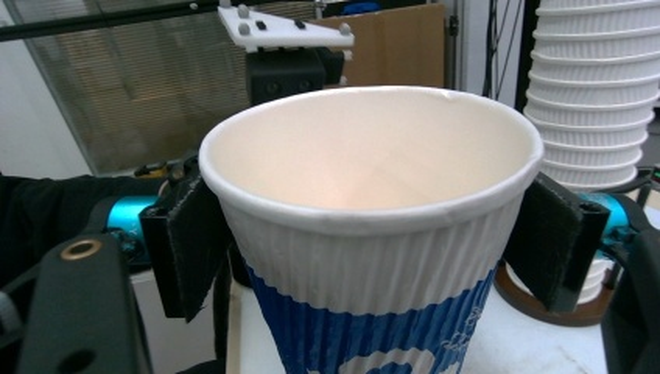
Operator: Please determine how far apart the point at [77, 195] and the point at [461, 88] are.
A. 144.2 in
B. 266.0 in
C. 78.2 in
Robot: C.
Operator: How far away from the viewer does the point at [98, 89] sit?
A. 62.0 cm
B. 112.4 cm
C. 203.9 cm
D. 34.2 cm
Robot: C.
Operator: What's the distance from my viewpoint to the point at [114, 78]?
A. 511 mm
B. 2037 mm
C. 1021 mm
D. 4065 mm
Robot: B.
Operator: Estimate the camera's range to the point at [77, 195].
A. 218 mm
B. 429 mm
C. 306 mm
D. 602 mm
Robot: C.
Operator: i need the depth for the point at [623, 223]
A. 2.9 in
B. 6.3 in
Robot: A.
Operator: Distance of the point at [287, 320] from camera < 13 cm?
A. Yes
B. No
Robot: A.
